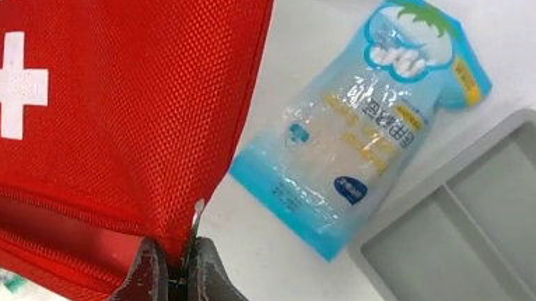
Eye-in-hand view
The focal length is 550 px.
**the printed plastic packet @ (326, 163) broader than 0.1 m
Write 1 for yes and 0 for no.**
0

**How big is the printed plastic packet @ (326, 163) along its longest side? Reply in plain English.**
The actual length of the printed plastic packet @ (326, 163) is close to 0.171 m.

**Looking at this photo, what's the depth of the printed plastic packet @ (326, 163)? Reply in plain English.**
From where the picture was taken, the printed plastic packet @ (326, 163) is about 0.361 m away.

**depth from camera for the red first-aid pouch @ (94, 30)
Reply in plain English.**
In camera coordinates, the red first-aid pouch @ (94, 30) has a depth of 0.159 m.

